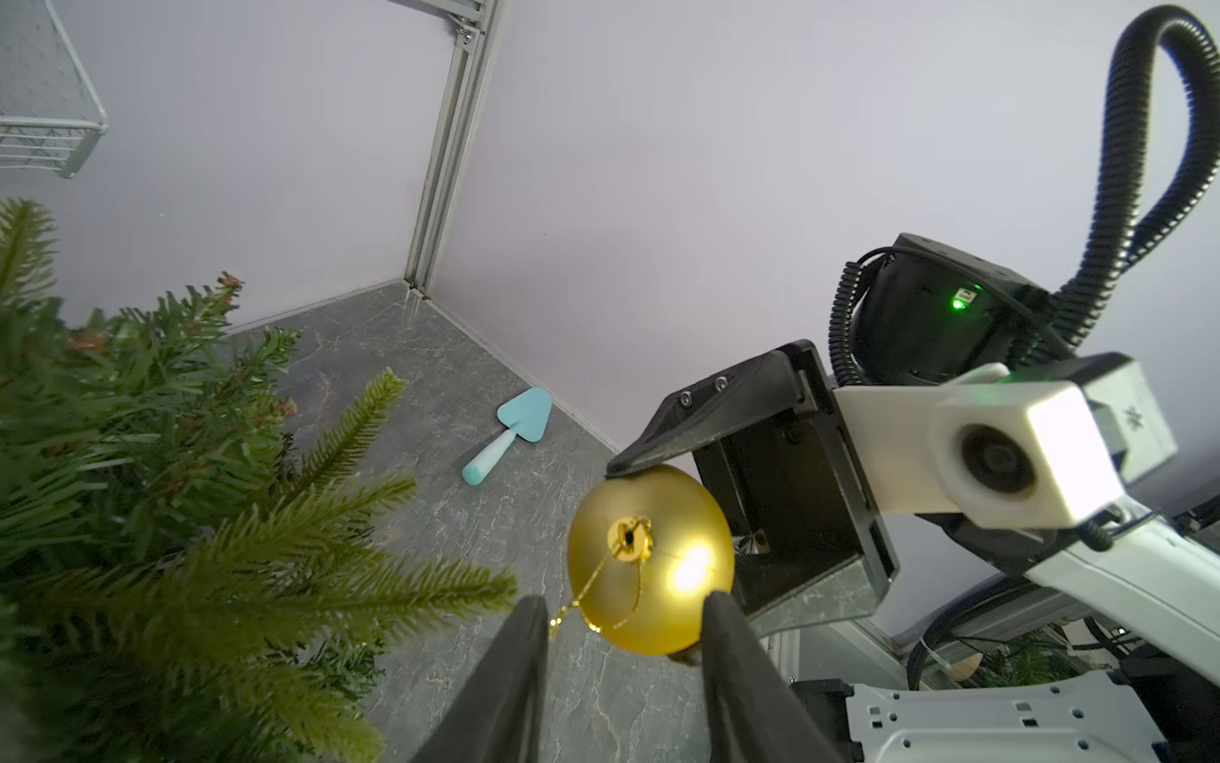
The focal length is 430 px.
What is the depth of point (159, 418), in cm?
14.6
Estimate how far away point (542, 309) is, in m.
0.691
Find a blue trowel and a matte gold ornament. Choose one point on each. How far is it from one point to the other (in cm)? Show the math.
Blue trowel: pixel (523, 414), depth ≈ 62.8 cm
Matte gold ornament: pixel (650, 542), depth ≈ 12.4 cm
Offset in the image plane ≈ 14.6 cm
Depth offset = 62.8 − 12.4 = 50.4 cm
Straight-line distance = √(offset in the image plane² + depth offset²) = √(14.6² + 50.4²) = 52.5 cm
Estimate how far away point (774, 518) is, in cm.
18.3
